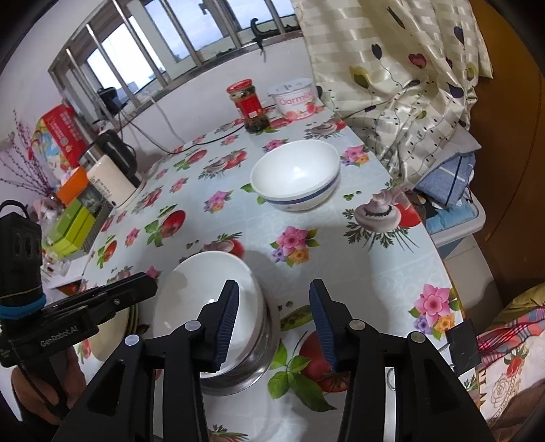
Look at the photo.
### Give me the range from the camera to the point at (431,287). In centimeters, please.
15.5 centimeters.

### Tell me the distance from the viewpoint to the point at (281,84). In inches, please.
17.5 inches.

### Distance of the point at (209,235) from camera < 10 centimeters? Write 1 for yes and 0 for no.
0

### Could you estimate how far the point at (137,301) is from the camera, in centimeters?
13.2 centimeters.

